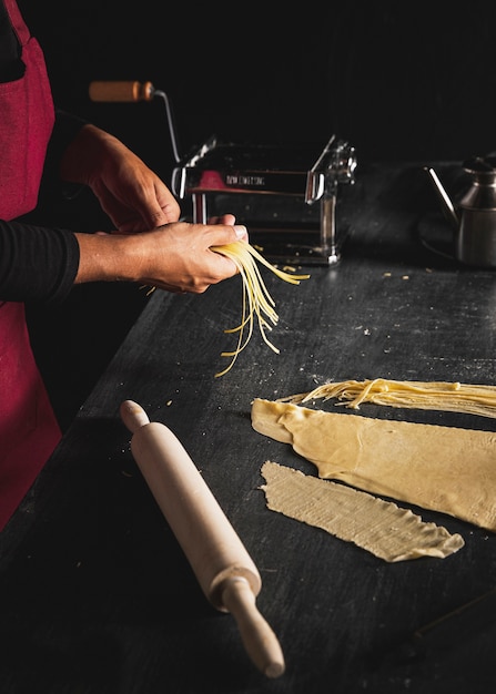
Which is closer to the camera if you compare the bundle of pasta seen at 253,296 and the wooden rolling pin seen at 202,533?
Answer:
the wooden rolling pin
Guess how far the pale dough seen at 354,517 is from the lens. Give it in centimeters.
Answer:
131.8 cm
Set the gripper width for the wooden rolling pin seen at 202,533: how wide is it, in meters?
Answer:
0.049 m
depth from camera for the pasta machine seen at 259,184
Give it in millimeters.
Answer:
1867 mm
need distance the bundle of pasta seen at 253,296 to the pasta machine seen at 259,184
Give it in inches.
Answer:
7.7 in
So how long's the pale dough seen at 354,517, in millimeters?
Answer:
215 mm
